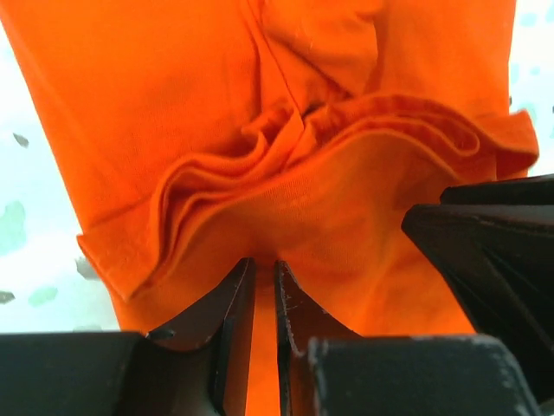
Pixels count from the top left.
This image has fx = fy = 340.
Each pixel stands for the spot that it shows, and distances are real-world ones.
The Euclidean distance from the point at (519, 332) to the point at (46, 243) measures 174mm.
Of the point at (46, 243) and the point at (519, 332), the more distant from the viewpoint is the point at (46, 243).
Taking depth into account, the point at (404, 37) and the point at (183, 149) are 102mm apart.
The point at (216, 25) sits 111mm from the camera.
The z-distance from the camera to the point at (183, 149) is 122mm.
